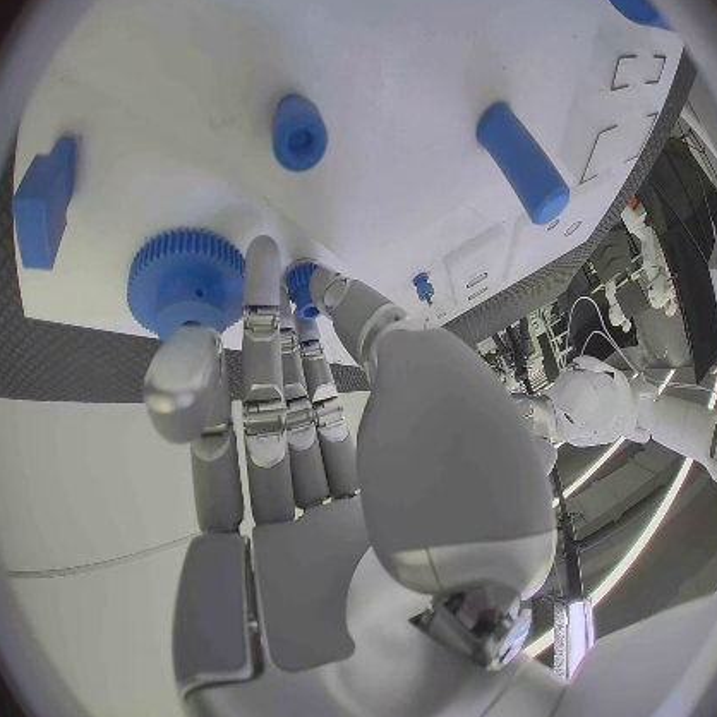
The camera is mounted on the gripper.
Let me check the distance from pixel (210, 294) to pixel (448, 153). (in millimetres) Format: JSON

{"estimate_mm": 110}

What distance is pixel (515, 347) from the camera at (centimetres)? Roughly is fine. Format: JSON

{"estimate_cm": 73}

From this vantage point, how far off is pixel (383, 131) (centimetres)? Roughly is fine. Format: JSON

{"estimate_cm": 6}

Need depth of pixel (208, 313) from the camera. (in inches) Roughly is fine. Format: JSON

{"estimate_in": 4}

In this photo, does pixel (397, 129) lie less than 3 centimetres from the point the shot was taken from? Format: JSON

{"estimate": false}

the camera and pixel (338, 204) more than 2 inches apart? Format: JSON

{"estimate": true}

